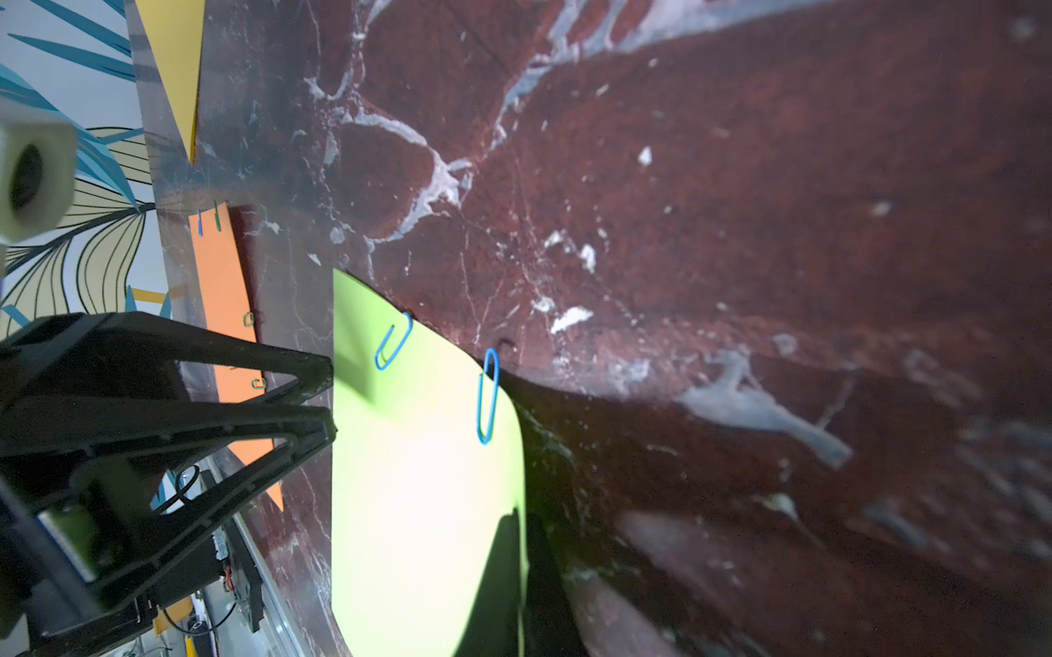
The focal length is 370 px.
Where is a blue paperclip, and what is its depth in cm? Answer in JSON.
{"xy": [491, 352], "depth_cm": 10.6}
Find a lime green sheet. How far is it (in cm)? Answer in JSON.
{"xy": [425, 489], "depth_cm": 13.8}
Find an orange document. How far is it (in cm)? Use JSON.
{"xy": [224, 295], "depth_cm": 28.8}
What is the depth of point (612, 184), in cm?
7.7
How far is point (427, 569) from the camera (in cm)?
14.3
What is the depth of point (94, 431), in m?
0.101
